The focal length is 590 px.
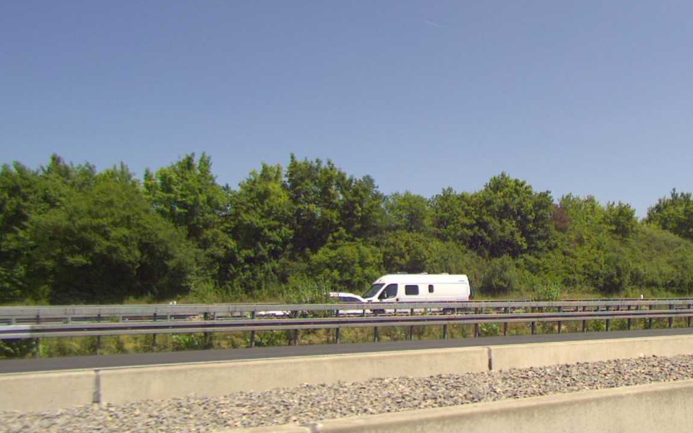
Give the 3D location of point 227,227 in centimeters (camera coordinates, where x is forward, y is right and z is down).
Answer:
(5186, -966, 95)

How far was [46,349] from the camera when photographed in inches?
652

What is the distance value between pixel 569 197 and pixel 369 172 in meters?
22.1

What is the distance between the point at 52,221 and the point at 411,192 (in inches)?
1231

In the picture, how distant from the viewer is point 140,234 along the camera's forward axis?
46695 millimetres

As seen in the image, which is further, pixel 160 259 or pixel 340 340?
pixel 160 259

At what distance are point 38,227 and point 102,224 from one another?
5107mm

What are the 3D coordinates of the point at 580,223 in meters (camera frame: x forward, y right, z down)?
(60.06, 24.67, 0.52)

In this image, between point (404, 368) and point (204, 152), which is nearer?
point (404, 368)

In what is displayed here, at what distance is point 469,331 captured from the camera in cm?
2115

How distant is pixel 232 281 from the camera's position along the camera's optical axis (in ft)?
158

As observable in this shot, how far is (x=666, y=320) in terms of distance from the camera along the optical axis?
24.9 metres

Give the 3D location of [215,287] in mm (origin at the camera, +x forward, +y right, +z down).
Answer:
(48608, -10056, 5434)

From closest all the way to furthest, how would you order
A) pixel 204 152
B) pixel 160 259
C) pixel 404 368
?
pixel 404 368 → pixel 160 259 → pixel 204 152

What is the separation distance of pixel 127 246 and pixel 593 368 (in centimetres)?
4491

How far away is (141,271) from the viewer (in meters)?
49.5

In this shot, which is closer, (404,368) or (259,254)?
(404,368)

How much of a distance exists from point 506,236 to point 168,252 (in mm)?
30098

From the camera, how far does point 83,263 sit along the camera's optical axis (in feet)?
155

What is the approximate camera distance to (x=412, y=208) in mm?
55826

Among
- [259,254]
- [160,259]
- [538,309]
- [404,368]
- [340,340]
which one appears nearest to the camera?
[404,368]

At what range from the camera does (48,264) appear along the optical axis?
47.8 metres

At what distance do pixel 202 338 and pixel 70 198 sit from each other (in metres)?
34.6
